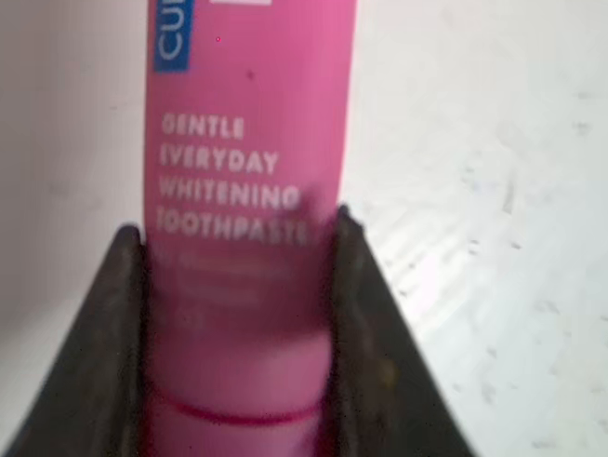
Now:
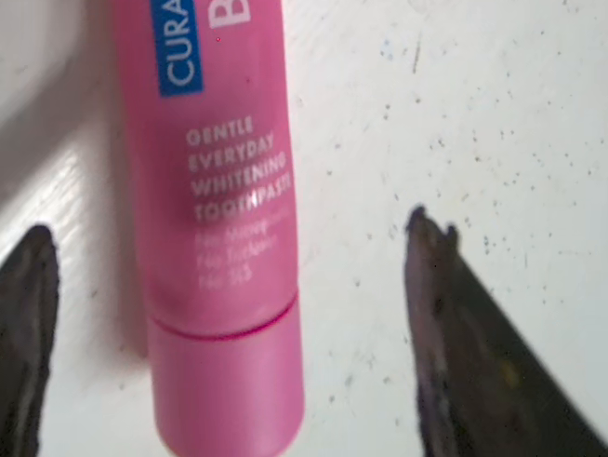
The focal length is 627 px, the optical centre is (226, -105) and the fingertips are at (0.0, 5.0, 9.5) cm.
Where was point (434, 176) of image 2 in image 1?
[546, 344]
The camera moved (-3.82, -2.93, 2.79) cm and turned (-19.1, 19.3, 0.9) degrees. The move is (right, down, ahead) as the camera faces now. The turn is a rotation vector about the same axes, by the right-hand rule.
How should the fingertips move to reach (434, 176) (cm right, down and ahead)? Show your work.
Match in image 1: (546, 344)
Lens distortion: small
Corrected for the turn = (546, 344) rotated by (19.1, -19.3, -0.9) degrees = (288, 52)
Shift in x = 288 − 434 = -146 px
Pixels from centre = 288 − 226 = 62 px
Depth = (focal length × move right − pixels from centre × move ahead) ÷ shift = (627 × (-3.82) − 62 × 2.79) ÷ (-146) = (-2395.14 − 172.98) ÷ (-146) = -2568.12 ÷ (-146) = 17.6 cm
Right of the camera ≈ 5.9 cm
Down from the camera ≈ 7.4 cm
From the fingertips = (right, down, depth) − fingertips = (5.9, 7.4, 17.6) − (0.0, 5.0, 9.5) = (5.9, 2.4, 8.1) cm
Would closing now pinch that exact spot? no
